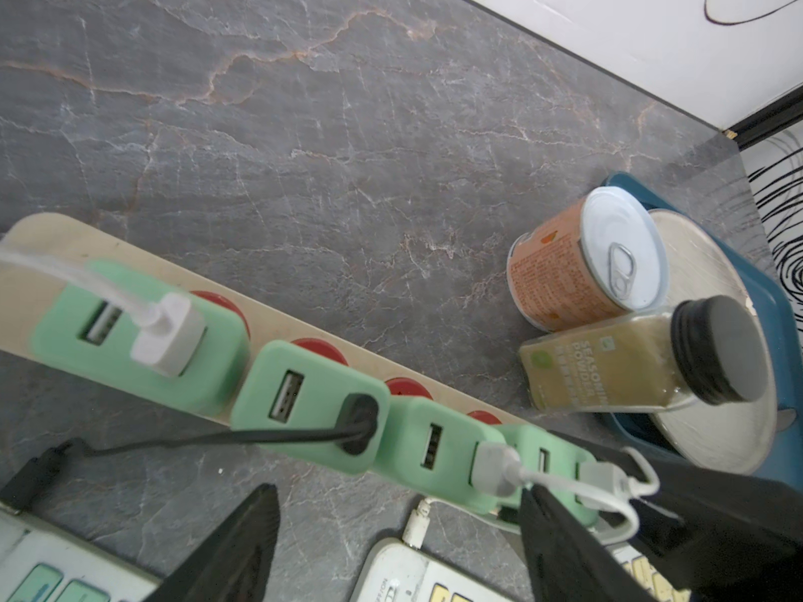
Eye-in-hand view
How far forward must the end effector still travel before its fingertips draw level with the green charger near (x=429, y=440)? Answer in cm.
Answer: 1.5 cm.
quick check: the beige power strip near (x=58, y=235) left or right of the tool tip
A) left B) right
Answer: A
After a 2 cm push forward along its pointing axis, is the end effector still shy of the beige power strip near (x=58, y=235)?
A) Yes B) No
Answer: A
What's the approach distance from the fingertips to the black plug near (x=360, y=408)? Answer in cm.
Answer: 0.7 cm.
On the wrist camera, does the arm need to shift up or down to be pointed dead at the beige power strip near (x=58, y=235)?
A) up B) down
Answer: A
Is the spice jar near (x=654, y=360) inside 27 cm of the manipulator's finger tips?
A) Yes B) No
Answer: A
Left of the end effector or right of it, where's the black plug near (x=360, y=408)?
A) right B) left
Answer: B
